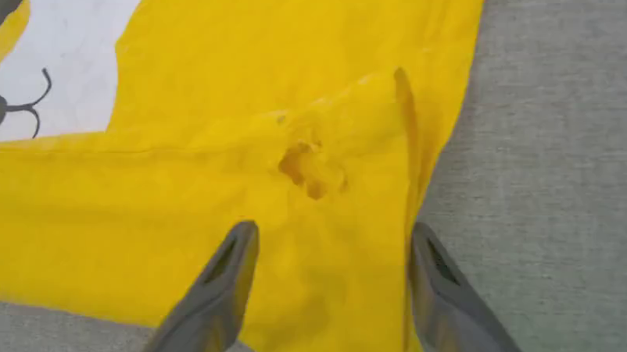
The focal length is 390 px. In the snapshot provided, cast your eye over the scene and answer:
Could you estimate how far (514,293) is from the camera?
11.0 centimetres

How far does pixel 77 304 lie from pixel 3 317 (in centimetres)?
4.7

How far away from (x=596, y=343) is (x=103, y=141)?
17.9 cm

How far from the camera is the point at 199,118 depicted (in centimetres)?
14.8

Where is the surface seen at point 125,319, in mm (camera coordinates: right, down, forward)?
(-69, 53, 143)

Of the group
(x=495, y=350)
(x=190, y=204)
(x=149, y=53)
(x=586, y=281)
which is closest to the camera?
(x=495, y=350)

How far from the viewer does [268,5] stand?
15.4 cm

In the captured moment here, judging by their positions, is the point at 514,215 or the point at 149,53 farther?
the point at 149,53

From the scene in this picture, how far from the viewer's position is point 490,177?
0.118 m

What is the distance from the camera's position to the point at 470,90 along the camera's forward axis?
0.126 m

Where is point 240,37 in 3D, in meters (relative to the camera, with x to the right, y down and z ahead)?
(-0.029, -0.055, 0.154)

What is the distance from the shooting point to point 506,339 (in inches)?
2.69

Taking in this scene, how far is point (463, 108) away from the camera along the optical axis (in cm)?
12.5

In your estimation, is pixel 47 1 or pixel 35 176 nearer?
pixel 35 176

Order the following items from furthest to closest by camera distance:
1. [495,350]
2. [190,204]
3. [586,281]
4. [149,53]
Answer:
[149,53] → [190,204] → [586,281] → [495,350]

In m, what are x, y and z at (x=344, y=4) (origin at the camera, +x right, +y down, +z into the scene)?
(0.011, -0.063, 0.142)

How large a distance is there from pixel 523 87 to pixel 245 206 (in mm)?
99

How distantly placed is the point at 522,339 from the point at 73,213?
0.162 metres

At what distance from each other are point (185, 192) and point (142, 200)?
0.059 ft

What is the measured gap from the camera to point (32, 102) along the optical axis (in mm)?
175

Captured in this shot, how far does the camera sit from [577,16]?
0.400 ft

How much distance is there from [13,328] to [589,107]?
232 millimetres
